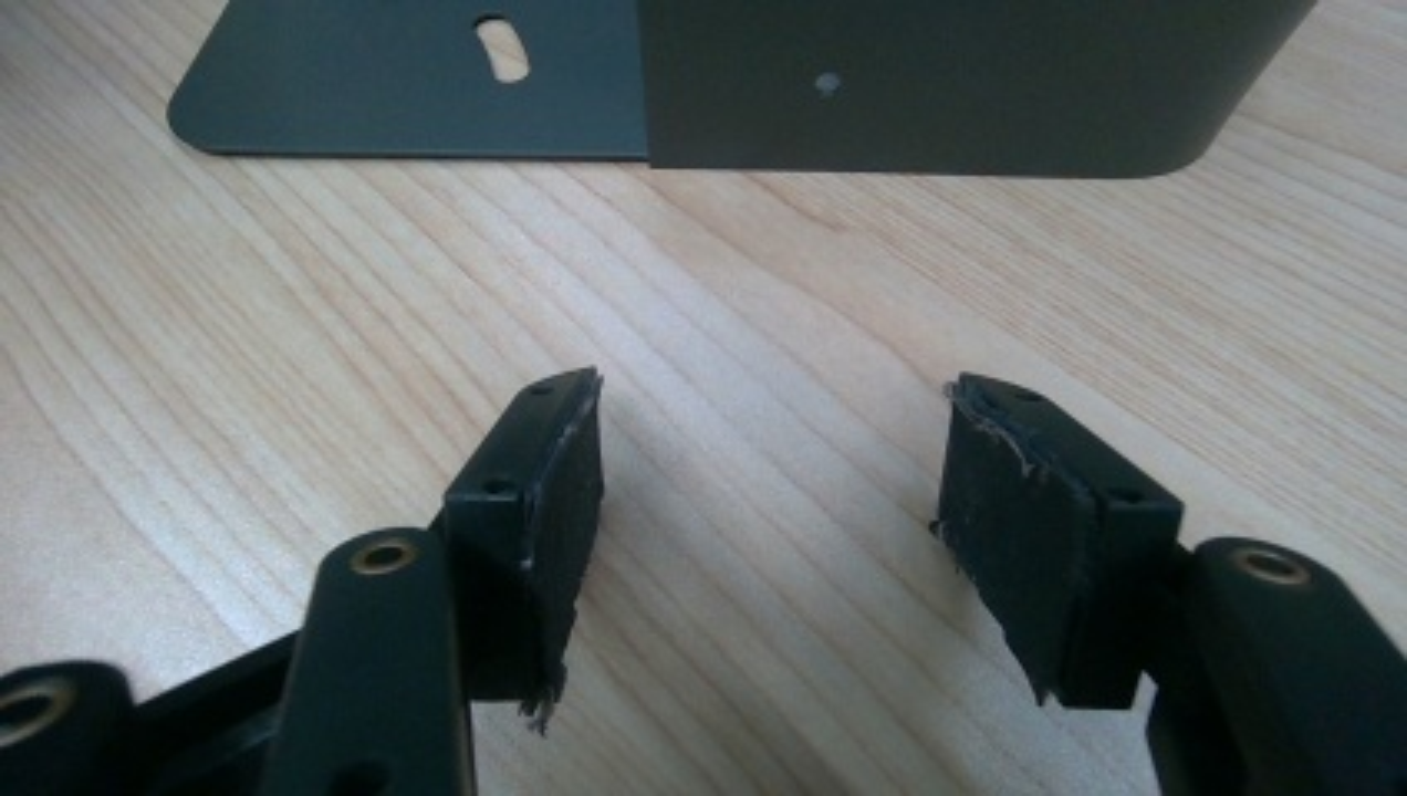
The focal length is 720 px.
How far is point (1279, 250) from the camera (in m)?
0.13
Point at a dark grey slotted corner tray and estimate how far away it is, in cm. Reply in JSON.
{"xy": [950, 87], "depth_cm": 12.6}
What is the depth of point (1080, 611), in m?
0.07
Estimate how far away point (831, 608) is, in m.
0.10
